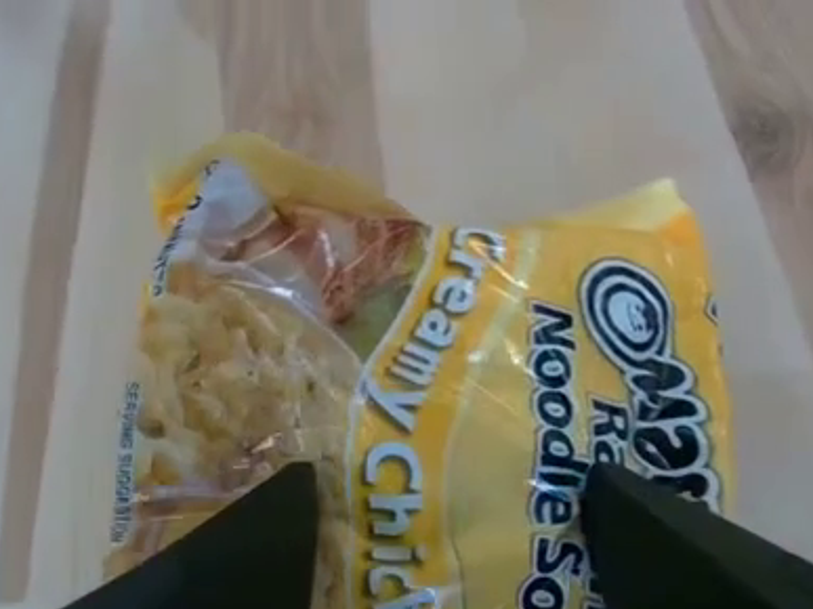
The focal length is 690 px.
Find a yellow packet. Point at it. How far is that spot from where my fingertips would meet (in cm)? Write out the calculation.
Where the fingertips would meet: at (465, 494), depth ≈ 10.9 cm
Yellow packet: at (452, 362), depth ≈ 9.3 cm
Ahead = object depth − fingertip depth = 9.3 − 10.9 = -1.6 cm
Right of the fingertips ≈ -0.3 cm
Down from the fingertips ≈ -2.1 cm
Total distance = √(ahead² + right² + down²) = √((-1.6)² + (-0.3)² + (-2.1)²) = 2.7 cm
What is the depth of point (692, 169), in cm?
12.7
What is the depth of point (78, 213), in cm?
14.5
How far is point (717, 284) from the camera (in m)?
0.119
